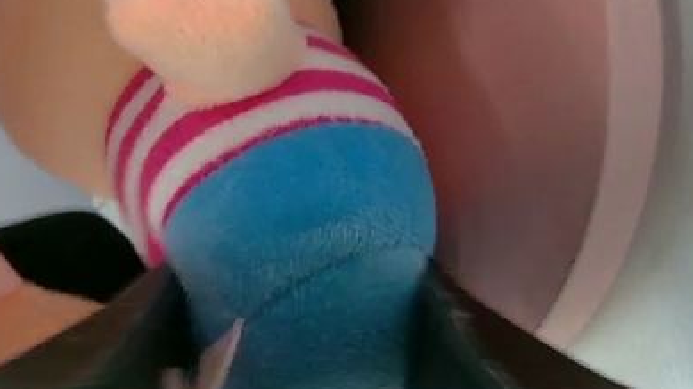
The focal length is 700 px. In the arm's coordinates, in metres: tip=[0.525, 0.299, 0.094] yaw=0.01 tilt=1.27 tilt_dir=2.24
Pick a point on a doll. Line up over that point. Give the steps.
Doll: pixel (163, 59)
Going straight down, the gripper lands at: (527, 243)
Offset right in the picture ≈ 0.020 m, after correcting for the viewing angle (in raw pixels, the point is left of the landing spot)
Offset up in the picture ≈ 0.038 m
Picture right, in the arm's axes = (cos(yaw), sin(yaw)) = (cos(0.01), sin(0.01)) = (1.000, 0.010)
Picture up, in the arm's axes = (-sin(yaw), cos(yaw)) = (-0.010, 1.000)
Move = offset right × picture right + offset up × picture up = 0.020 × (1.000, 0.010) + 0.038 × (-0.010, 1.000) = (0.020, 0.038) m
Goal = tip + move = (0.525, 0.299) + (0.020, 0.038) = (0.545, 0.337) m
Distance to move = √(0.020² + 0.038²) = 0.043 m
Lined up to begin with (within 0.02 m)? 0.043 ≥ 0.02, so no
